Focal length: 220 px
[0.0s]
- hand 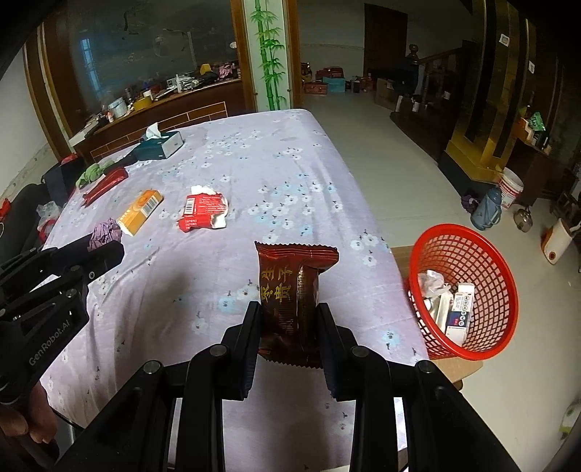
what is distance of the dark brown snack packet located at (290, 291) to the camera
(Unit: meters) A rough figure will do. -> 0.11m
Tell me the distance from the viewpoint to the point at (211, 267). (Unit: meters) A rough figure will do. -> 0.30m
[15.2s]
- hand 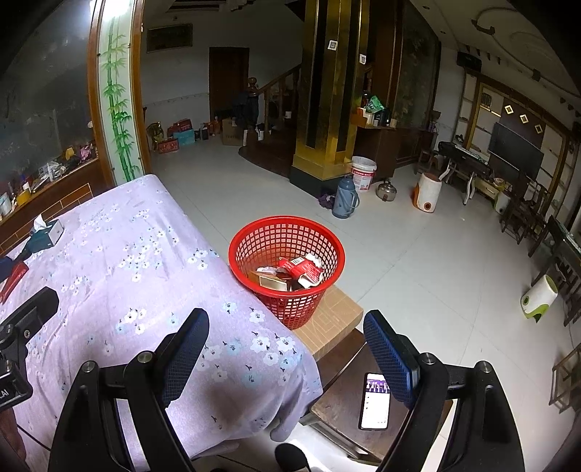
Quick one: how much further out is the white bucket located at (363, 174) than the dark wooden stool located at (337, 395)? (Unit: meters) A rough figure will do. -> 1.72m
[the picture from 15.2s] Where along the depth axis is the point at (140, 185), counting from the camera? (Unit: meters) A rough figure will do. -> 0.67m
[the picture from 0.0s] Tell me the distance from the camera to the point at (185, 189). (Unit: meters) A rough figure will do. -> 0.42m
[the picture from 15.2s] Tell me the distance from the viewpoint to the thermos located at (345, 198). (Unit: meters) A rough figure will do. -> 1.77m
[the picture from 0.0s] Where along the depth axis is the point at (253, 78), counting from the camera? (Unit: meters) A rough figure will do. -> 0.92m
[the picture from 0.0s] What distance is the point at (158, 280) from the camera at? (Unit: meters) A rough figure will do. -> 0.29m
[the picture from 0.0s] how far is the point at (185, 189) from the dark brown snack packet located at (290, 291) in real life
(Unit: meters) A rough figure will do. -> 0.41m
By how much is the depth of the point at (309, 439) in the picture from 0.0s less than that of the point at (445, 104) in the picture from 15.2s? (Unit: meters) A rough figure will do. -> 2.86m
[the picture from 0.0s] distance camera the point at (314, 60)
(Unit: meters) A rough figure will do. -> 3.09m
